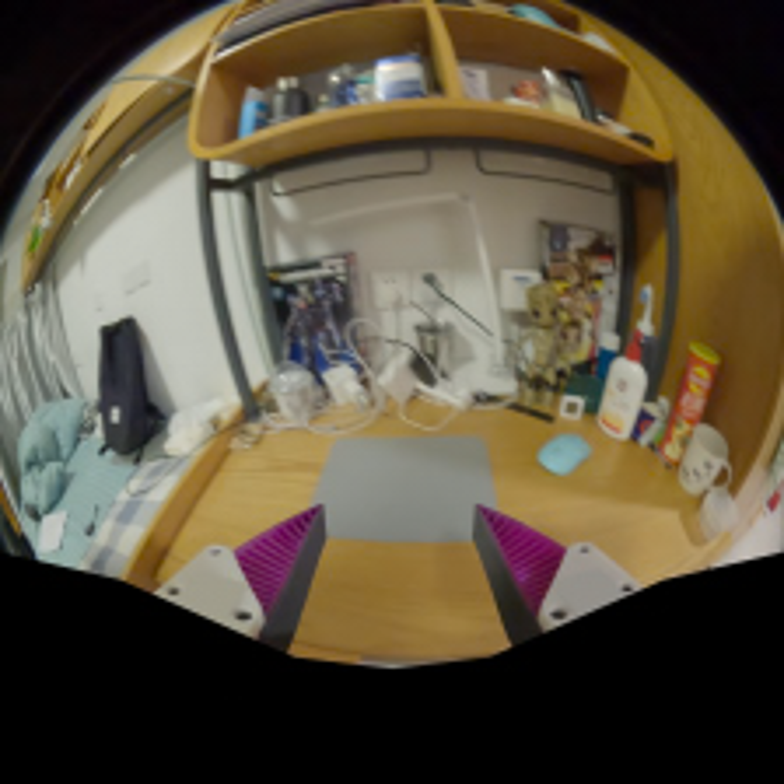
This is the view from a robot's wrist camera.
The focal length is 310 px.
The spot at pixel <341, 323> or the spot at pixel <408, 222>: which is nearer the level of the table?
the spot at pixel <341, 323>

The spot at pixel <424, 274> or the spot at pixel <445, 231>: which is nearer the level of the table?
the spot at pixel <424, 274>

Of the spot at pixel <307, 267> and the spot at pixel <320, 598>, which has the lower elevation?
the spot at pixel <320, 598>

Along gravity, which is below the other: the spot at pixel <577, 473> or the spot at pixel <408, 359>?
the spot at pixel <577, 473>

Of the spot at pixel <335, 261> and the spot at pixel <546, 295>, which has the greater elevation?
the spot at pixel <335, 261>

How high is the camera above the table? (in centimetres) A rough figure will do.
34 cm

